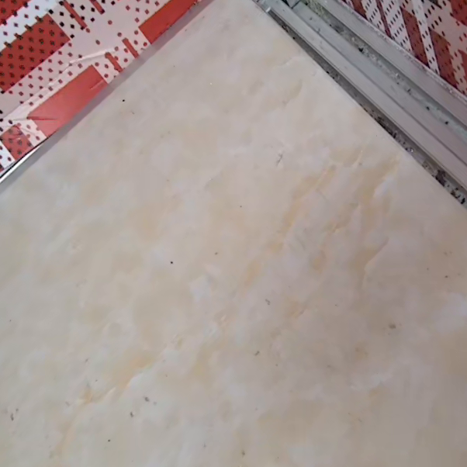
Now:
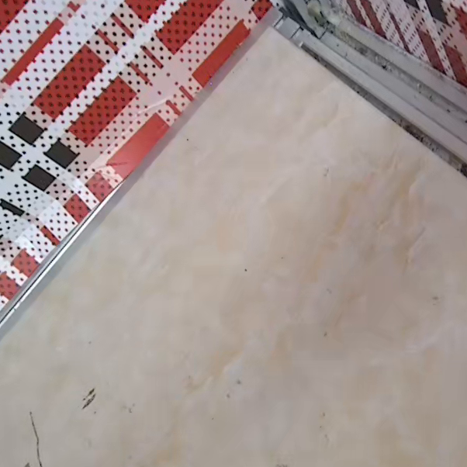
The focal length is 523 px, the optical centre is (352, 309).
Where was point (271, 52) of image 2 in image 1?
[232, 13]
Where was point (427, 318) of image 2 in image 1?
[380, 349]
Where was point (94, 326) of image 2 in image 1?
out of view
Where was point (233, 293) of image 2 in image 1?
[154, 289]
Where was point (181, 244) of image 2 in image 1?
[100, 222]
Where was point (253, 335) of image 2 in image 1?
[171, 343]
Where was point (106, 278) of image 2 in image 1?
[8, 252]
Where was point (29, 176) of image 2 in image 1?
out of view
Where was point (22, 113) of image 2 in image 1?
out of view
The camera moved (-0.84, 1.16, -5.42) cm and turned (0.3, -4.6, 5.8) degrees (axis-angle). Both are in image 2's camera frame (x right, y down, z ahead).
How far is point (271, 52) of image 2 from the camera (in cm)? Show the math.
Match in image 1: (232, 13)
Lens distortion: small, but non-square pixels can throw off triangulation
Estimated depth ≈ 44.5 cm
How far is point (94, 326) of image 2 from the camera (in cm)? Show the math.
Match in image 1: out of view, so can't triangulate
Estimated depth ≈ 43.3 cm
